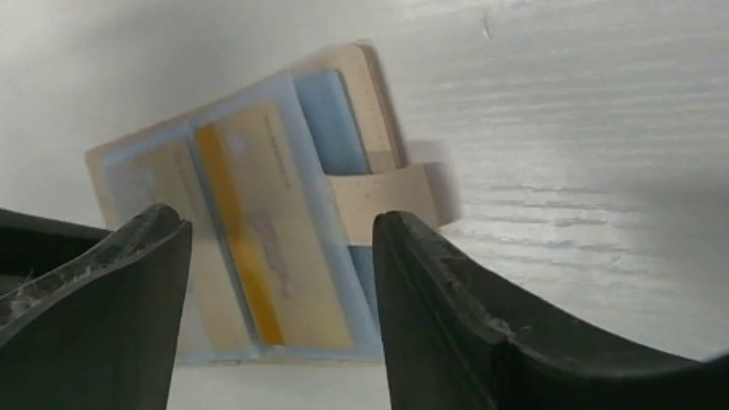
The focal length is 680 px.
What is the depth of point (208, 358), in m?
0.290
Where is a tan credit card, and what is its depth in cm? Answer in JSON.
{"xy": [148, 179], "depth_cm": 29.3}
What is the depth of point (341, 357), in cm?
24.0
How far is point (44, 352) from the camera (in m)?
0.070
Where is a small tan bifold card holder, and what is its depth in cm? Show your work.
Location: (277, 165)
Edges: (225, 100), (332, 358)
Size in the image = √((332 − 225)² + (358 − 100)²) = 279 px
Real size ≈ 10.2 cm
Distance = focal length × real size ÷ size in the image = 680 × 10.2 ÷ 279 = 24.9 cm
